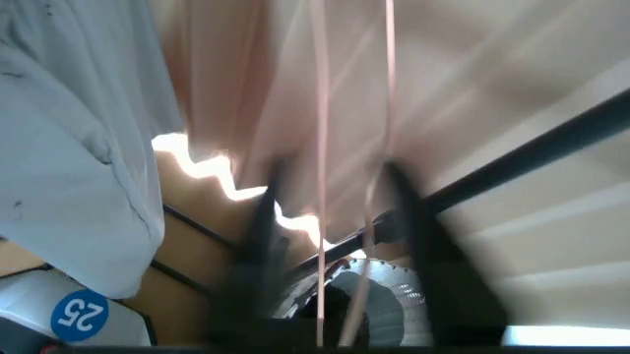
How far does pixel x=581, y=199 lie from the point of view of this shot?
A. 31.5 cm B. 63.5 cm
B
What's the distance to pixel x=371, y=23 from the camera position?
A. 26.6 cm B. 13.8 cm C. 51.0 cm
C
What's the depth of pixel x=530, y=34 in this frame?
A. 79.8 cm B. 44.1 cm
B
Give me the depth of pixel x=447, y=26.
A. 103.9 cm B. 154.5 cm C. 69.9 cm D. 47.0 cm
D
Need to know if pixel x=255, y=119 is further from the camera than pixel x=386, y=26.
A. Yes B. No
A
